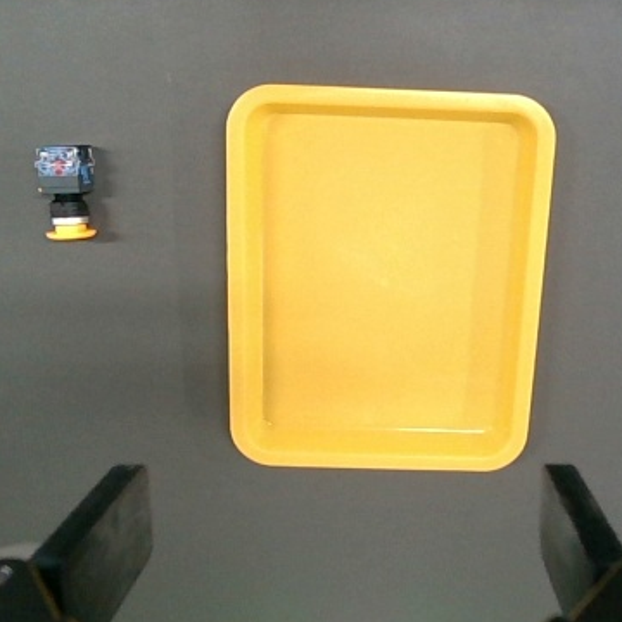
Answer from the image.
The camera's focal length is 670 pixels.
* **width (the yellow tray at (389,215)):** 26.5 centimeters
